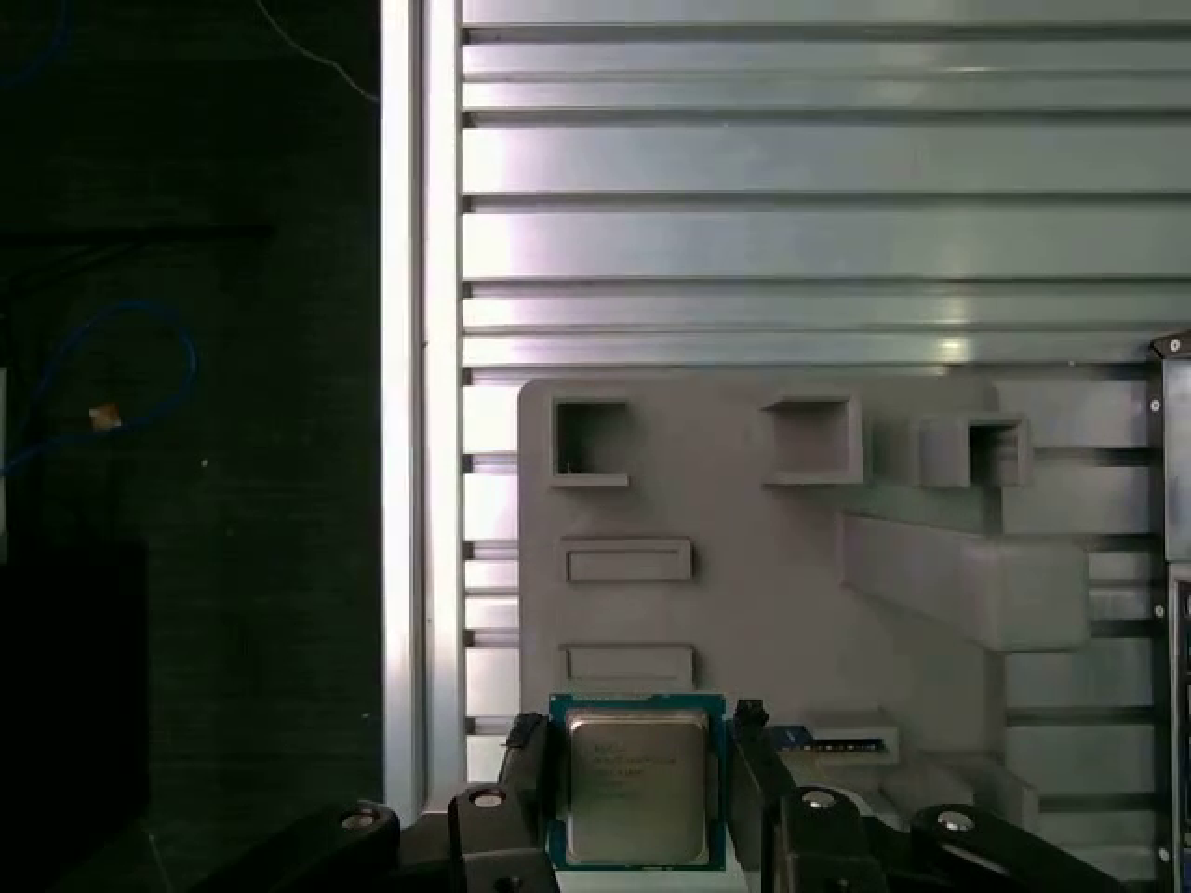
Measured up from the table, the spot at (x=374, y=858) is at 9.1 inches.
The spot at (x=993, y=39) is 0.0 inches above the table.
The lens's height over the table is 13.2 inches.
